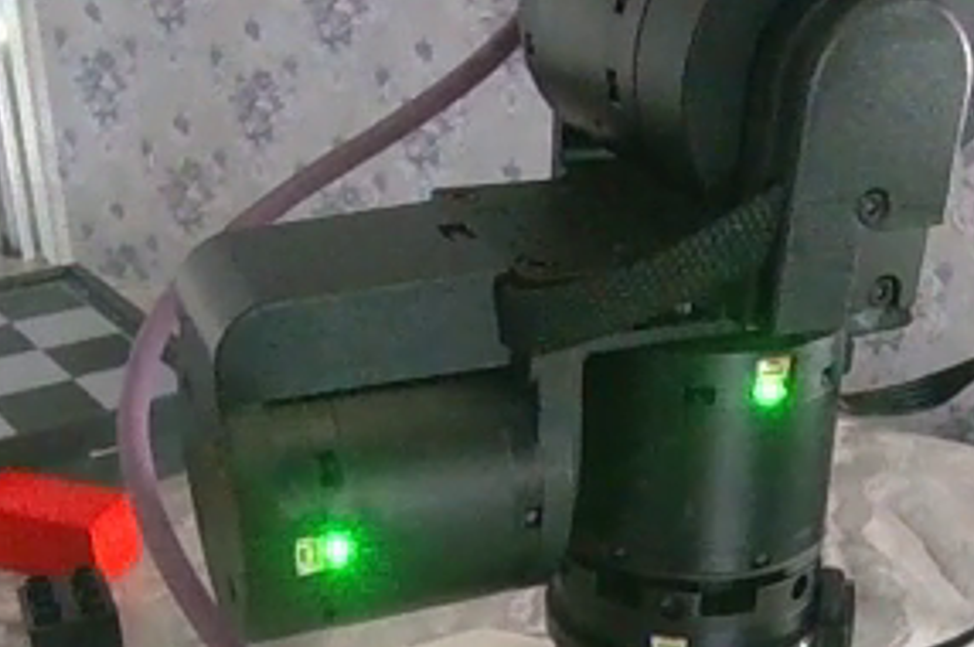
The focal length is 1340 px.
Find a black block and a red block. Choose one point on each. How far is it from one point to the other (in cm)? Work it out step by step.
Black block: pixel (69, 611), depth ≈ 48.6 cm
Red block: pixel (28, 522), depth ≈ 52.4 cm
Gap across the image ≈ 4.5 cm
Depth gap = 52.4 − 48.6 = 3.8 cm
Total distance = √(gap across the image² + depth gap²) = √(4.5² + 3.8²) = 5.9 cm
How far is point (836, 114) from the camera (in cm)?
20.2
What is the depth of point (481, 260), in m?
0.221
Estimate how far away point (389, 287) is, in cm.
21.0
